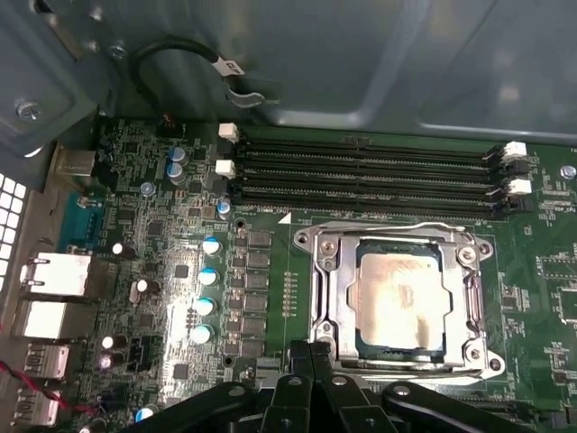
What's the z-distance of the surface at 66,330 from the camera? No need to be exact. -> 14 cm
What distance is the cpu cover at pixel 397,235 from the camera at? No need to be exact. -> 18 cm
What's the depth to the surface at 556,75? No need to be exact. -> 15 cm
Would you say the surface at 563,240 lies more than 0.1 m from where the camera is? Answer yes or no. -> yes
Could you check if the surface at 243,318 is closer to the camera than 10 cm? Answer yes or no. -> no
